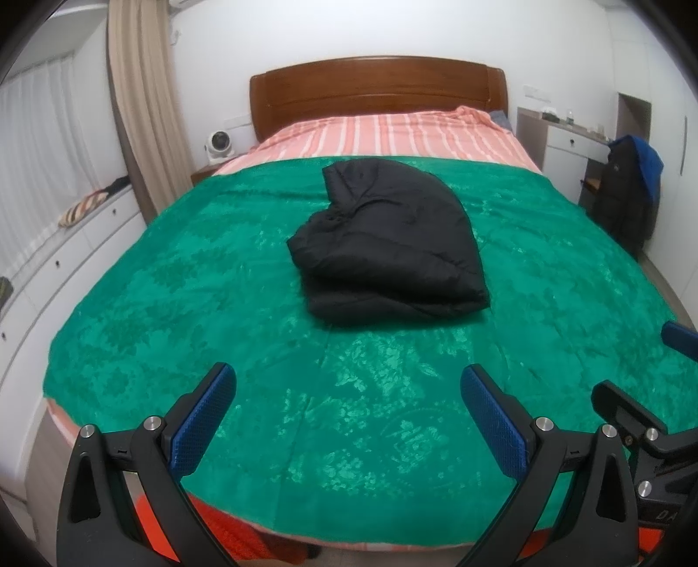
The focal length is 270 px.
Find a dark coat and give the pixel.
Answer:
(624, 196)

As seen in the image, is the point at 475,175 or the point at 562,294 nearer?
the point at 562,294

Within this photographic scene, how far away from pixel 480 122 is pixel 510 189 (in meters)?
0.991

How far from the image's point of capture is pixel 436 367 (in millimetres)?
312

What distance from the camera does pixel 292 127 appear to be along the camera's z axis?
1.607m

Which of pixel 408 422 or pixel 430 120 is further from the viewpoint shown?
pixel 430 120

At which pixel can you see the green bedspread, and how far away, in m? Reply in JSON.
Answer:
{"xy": [349, 414], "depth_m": 0.283}

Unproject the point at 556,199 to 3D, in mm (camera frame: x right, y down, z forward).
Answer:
(738, -311, 694)

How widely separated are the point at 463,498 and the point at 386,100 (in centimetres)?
193.6

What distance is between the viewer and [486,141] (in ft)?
4.125

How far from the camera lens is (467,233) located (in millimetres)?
352

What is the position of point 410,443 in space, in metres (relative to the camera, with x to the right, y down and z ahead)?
(0.069, 0.166, 0.247)

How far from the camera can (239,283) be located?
1.588 ft

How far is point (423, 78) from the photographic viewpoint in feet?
4.371

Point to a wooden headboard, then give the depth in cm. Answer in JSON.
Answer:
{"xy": [374, 91], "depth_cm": 144.0}

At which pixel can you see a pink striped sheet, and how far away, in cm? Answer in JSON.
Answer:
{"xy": [384, 137], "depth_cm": 129.8}

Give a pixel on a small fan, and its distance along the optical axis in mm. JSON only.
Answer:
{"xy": [216, 144], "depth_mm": 1701}

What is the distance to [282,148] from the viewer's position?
1416 mm

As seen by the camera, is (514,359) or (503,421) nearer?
(503,421)

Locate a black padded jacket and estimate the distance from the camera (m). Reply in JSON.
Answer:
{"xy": [388, 244], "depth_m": 0.291}

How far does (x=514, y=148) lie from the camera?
3.897ft

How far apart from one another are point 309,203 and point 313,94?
1352 mm

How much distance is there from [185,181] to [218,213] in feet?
5.401
